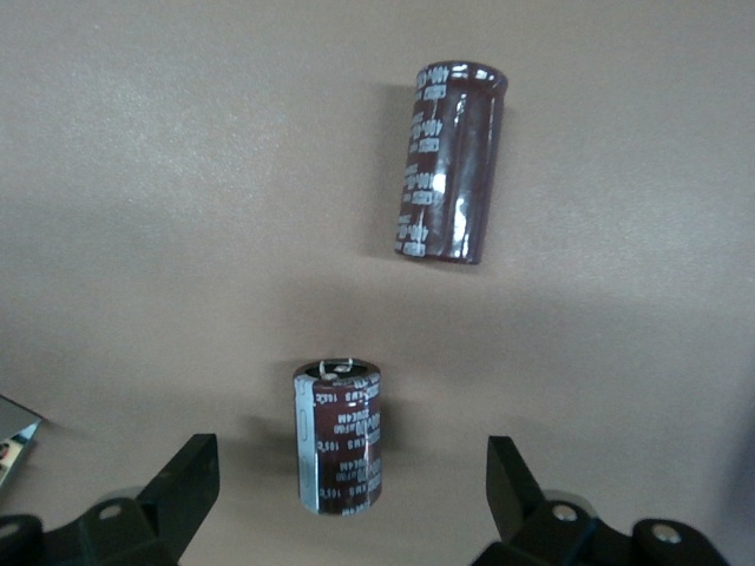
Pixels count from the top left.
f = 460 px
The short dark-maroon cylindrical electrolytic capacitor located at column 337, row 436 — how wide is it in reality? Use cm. 2.9 centimeters
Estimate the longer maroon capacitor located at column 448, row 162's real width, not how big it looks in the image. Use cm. 2.9 centimeters
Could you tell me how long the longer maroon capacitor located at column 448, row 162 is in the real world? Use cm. 6.1 centimeters
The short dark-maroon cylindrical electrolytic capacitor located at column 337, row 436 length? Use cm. 5.3 centimeters
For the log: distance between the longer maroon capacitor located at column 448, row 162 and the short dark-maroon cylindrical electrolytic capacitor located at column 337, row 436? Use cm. 9.5 centimeters
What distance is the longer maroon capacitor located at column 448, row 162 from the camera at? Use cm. 14.1 centimeters
